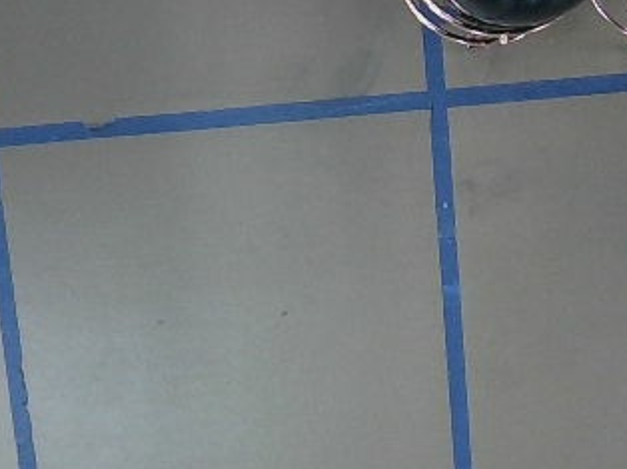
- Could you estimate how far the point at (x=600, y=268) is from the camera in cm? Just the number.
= 49.3
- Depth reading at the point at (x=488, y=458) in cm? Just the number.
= 51.3
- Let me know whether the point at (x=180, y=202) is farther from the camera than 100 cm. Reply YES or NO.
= NO
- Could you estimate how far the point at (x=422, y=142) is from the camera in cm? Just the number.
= 49.0
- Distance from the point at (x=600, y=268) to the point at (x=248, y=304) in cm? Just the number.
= 19.3
